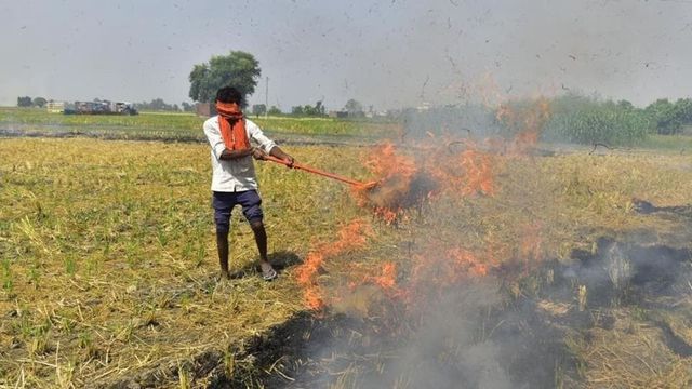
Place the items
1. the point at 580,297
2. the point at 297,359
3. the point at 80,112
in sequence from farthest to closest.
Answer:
the point at 80,112
the point at 580,297
the point at 297,359

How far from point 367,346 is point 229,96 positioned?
2477 mm

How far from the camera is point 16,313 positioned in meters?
4.09

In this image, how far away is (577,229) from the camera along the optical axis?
741cm

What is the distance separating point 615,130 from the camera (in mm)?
23891

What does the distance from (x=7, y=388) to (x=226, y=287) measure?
199cm

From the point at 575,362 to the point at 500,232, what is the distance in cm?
301

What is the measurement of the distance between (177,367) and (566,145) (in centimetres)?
2472

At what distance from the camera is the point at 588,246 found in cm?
662

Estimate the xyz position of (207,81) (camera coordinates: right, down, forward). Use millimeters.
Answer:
(-13615, -11072, 53594)

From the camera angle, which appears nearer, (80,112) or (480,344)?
(480,344)

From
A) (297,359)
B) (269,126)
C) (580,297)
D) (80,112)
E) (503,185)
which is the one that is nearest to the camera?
(297,359)

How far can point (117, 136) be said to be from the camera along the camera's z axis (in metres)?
21.8

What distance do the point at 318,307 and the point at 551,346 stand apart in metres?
1.88

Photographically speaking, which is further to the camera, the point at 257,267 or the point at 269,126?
the point at 269,126

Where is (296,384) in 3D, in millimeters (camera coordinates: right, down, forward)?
(-336, 1294, 3730)

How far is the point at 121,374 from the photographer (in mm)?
3340

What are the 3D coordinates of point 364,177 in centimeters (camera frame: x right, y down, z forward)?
(34, -31, 997)

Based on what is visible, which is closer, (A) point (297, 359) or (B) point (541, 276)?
(A) point (297, 359)

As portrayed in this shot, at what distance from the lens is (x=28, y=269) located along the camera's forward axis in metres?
5.08

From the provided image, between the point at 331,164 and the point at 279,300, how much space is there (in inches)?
340

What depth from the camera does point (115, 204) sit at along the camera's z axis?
7.87 metres

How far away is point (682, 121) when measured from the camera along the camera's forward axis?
25.8 meters
